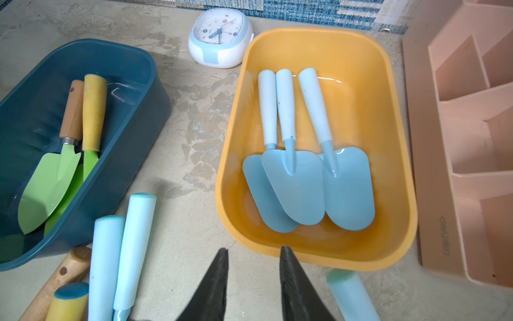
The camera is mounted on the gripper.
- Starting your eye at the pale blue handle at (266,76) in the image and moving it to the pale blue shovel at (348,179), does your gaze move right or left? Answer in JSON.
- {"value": "right"}
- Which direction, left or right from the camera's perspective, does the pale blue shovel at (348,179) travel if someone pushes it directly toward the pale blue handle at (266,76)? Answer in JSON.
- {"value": "left"}
